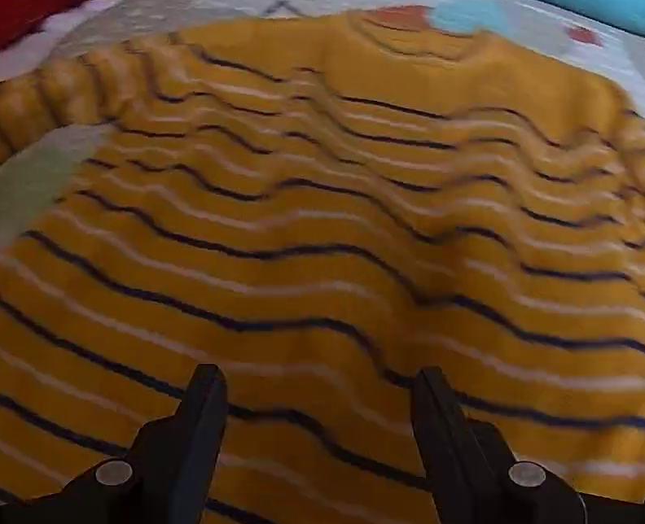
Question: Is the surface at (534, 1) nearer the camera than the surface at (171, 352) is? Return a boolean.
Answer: False

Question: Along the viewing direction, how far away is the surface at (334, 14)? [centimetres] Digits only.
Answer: 41.6

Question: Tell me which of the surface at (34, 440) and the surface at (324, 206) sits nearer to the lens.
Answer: surface at (34, 440)

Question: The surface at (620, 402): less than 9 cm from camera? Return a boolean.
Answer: False

